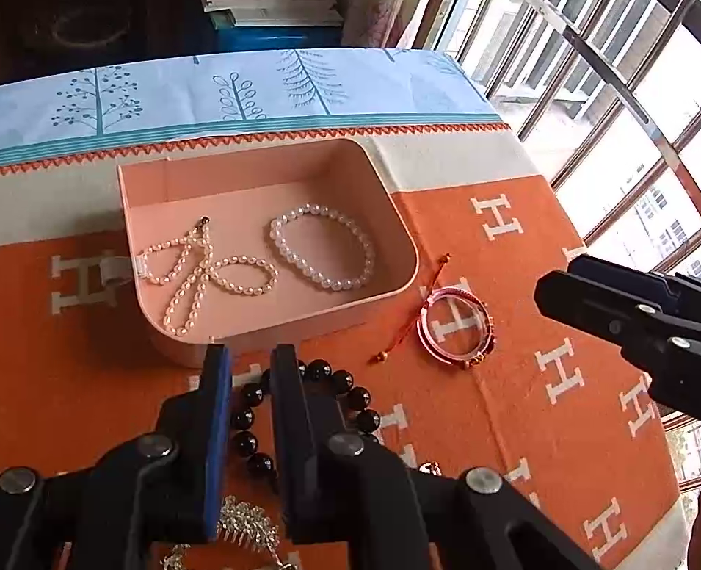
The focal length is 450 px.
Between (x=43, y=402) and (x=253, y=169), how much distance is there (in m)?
0.214

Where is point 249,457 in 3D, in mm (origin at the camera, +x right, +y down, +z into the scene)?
(-54, 101, 245)

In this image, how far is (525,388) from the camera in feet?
1.064

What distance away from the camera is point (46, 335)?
23.5cm

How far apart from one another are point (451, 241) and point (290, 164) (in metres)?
0.145

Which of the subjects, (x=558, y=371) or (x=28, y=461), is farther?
(x=558, y=371)

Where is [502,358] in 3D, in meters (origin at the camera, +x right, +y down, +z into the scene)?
(0.117, 0.057, 0.330)

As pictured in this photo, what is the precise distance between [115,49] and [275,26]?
589mm

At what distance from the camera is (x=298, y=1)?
74.9cm

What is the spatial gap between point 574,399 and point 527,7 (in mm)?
691

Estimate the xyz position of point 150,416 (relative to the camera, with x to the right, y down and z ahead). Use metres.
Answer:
(-0.112, 0.080, 0.238)

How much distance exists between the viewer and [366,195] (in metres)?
0.327

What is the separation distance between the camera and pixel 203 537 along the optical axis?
6.4 cm

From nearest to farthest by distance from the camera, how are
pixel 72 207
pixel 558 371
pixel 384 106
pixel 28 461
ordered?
pixel 28 461 → pixel 72 207 → pixel 558 371 → pixel 384 106

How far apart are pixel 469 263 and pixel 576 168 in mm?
479

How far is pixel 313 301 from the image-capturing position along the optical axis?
0.304 metres

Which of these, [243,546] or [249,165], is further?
[249,165]

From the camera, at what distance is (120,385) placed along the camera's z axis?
0.240m

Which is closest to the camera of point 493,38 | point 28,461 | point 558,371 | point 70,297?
point 28,461

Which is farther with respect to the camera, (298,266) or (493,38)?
(493,38)

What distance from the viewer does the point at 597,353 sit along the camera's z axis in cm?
36.2

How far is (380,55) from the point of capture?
47.9 centimetres

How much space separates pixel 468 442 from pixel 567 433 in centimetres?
9.7
